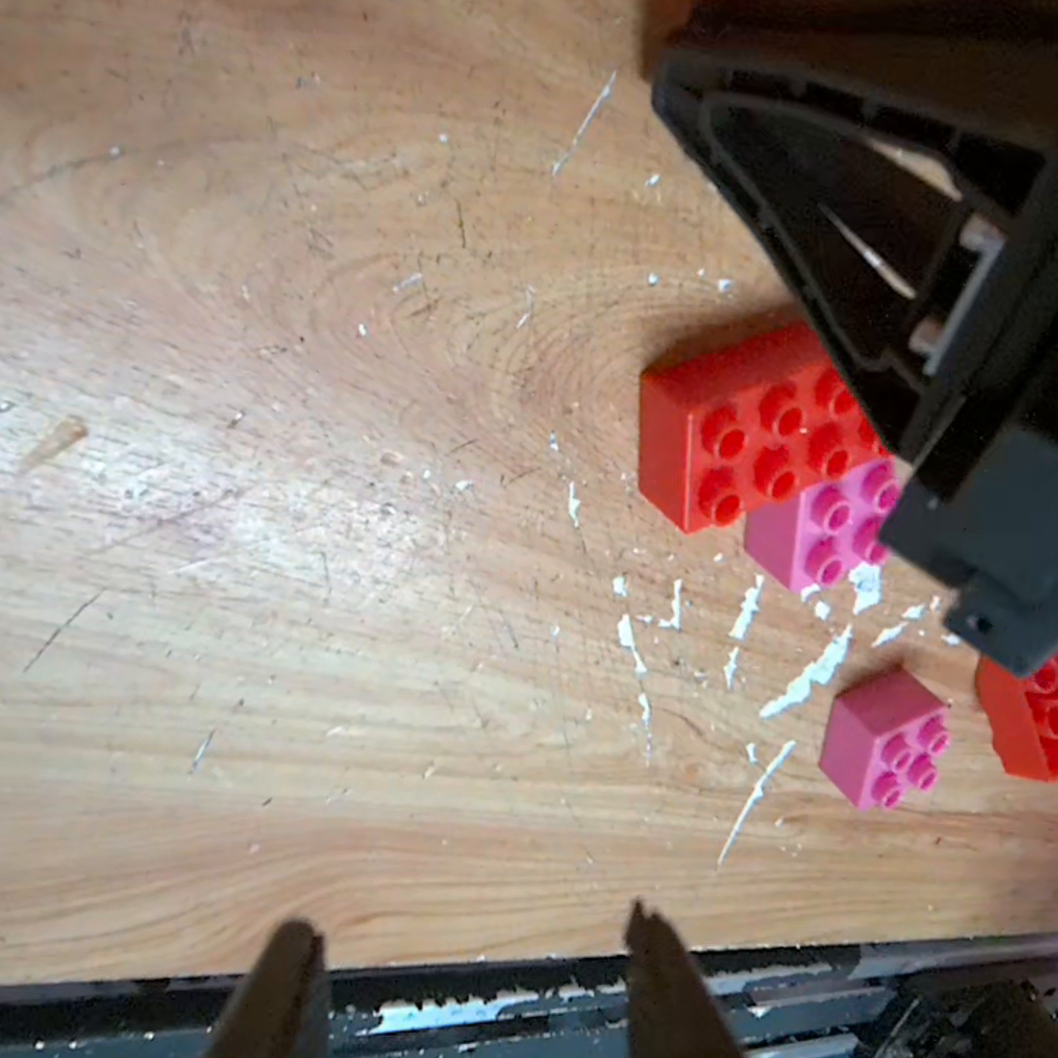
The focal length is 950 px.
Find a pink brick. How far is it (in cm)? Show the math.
Location: (882, 745)
Opposite edges: (823, 770), (945, 713)
Apparent size = sqrt((945 - 823)^2 + (770 - 713)^2) = 135 px
Real size: about 4.2 cm
Distance from the camera = focal length * real size / apparent size = 950 * 4.2 / 135 = 29.6 cm
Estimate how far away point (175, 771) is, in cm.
20.5
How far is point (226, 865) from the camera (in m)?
0.223
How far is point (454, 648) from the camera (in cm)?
22.6
